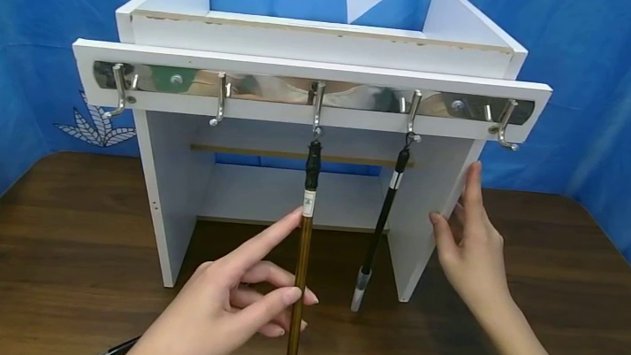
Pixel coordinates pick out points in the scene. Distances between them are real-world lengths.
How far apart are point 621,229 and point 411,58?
0.606m

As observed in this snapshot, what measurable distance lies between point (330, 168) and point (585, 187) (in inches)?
19.50

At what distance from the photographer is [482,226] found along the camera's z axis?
408 millimetres

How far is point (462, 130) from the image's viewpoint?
0.377 meters

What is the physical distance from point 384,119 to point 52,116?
606 millimetres

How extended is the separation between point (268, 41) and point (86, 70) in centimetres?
14.6

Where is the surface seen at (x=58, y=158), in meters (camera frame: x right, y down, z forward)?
(-0.460, -0.038, 0.726)

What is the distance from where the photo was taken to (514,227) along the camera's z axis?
708mm

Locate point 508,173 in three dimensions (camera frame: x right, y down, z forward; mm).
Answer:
(356, -9, 757)

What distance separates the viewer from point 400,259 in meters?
0.625

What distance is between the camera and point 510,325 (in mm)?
399

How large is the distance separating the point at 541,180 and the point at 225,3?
0.664m

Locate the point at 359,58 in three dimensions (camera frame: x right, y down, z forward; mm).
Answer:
(35, -103, 309)

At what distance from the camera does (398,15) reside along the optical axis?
0.547 meters

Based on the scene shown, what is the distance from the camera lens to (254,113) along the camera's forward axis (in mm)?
351

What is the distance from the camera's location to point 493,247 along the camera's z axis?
0.411m

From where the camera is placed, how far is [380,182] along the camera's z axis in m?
0.724
